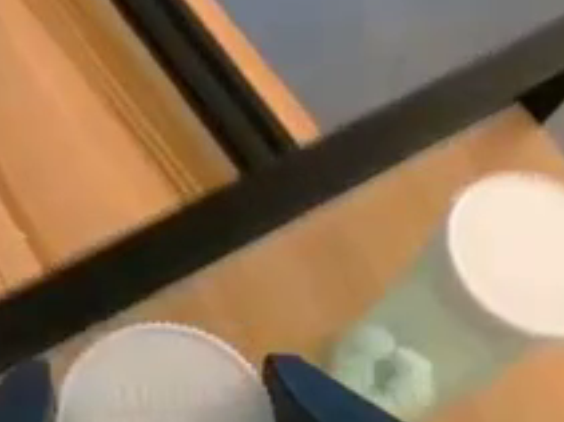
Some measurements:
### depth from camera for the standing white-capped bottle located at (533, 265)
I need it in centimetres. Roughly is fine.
Around 13 cm.

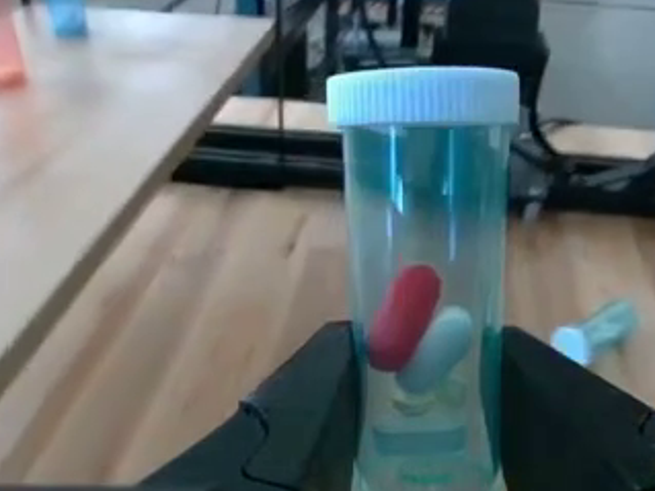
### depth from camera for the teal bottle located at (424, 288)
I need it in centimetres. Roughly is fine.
Around 9 cm.

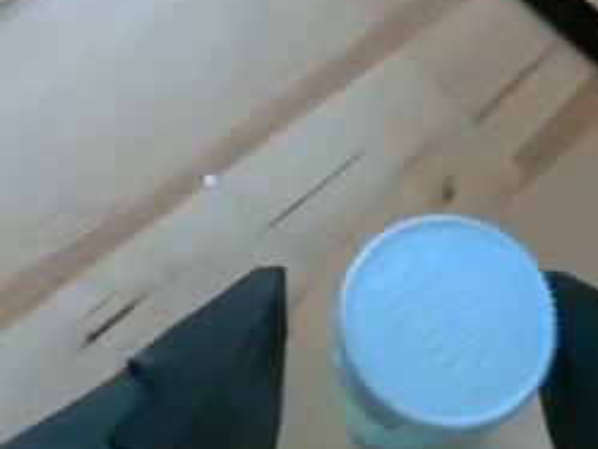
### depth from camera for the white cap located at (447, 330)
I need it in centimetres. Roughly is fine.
Around 9 cm.

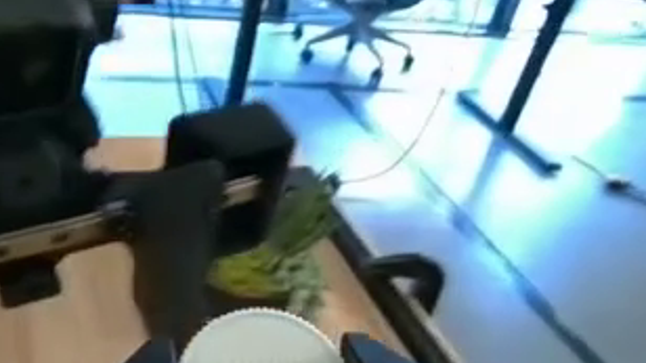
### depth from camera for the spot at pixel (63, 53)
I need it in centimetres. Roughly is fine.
Around 19 cm.

